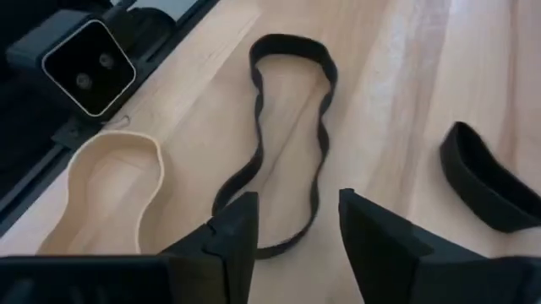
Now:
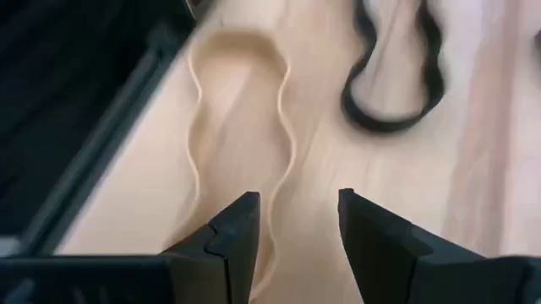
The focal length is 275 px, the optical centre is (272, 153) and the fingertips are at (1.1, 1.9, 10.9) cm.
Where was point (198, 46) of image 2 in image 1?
[85, 147]
